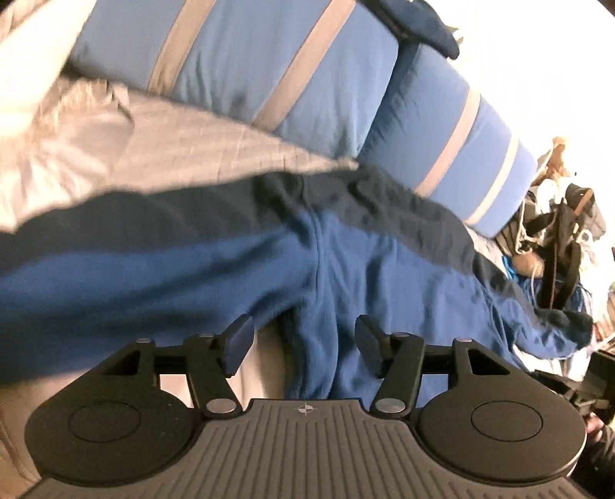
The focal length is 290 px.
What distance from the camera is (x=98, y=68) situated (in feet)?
0.846

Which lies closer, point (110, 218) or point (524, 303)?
point (110, 218)

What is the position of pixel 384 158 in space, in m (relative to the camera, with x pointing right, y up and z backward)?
(0.149, 0.177, -0.516)

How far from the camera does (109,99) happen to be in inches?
11.08

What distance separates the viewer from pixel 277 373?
203 millimetres

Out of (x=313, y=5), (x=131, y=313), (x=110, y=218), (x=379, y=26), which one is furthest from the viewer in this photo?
(x=379, y=26)

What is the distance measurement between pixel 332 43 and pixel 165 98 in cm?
27.7

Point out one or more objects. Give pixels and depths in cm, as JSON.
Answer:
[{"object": "bed", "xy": [185, 150], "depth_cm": 32.0}]

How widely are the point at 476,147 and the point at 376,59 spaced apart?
0.300 metres

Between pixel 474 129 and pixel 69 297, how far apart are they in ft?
2.307

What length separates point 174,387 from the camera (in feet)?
0.479

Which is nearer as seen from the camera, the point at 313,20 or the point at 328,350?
the point at 328,350

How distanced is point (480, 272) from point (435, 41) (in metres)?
0.473

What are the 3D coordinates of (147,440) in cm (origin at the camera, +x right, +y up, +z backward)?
(-3.4, -4.0, -4.3)

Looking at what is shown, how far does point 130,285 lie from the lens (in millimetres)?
179

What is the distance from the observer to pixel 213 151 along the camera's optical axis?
1.145ft

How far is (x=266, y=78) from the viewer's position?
36.8 cm

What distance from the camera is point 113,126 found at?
27.2 cm
